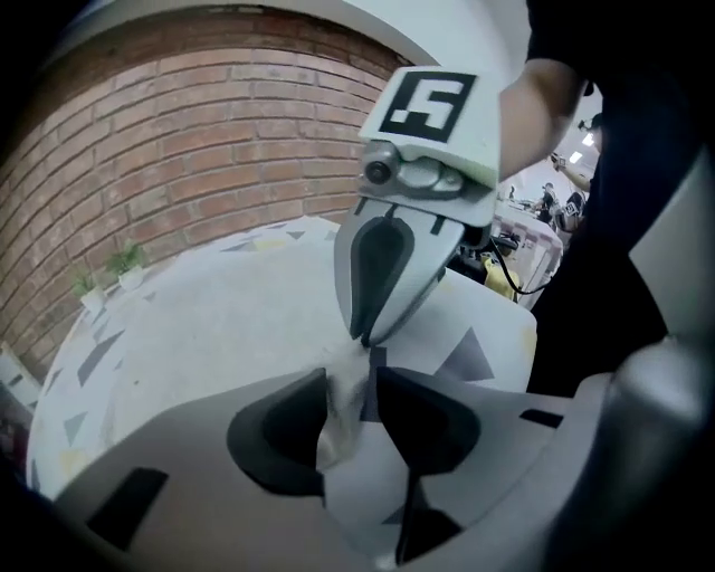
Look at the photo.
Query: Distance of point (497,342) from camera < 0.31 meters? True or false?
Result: true
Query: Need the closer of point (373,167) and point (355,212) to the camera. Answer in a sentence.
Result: Of point (373,167) and point (355,212), the shallower in depth is point (373,167).
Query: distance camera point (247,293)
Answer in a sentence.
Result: Seen from the camera, point (247,293) lies at a depth of 0.199 meters.
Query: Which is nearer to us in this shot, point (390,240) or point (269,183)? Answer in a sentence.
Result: Of point (390,240) and point (269,183), the lower depth value goes to point (390,240).
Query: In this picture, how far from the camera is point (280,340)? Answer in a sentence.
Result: Along the camera's viewing axis, point (280,340) is 0.143 meters out.
